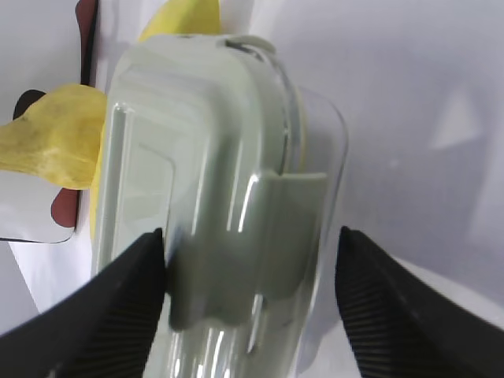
Q: After mirroring the image horizontally, which of the two has the smaller x coordinate, the banana located at (183, 16) or the pear located at (55, 138)?
A: the banana
Q: Suppose the image were accidentally flipped horizontally. Would the pear located at (55, 138) then show up to the right or left of the banana located at (183, 16)?
A: right
